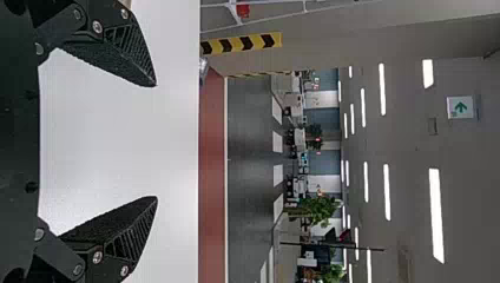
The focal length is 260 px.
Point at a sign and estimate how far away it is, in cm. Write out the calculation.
Pixel: (460, 109)
Edge pixels: (461, 97), (461, 118)
Apparent size = 118 - 97 = 21 px
Actual size ≈ 21.9 cm
Distance from the camera = focal length · actual size / apparent size = 260 · 21.9 / 21 = 271.1 cm
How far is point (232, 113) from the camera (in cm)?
363.0
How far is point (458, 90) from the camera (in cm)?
294.0
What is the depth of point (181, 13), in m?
0.48
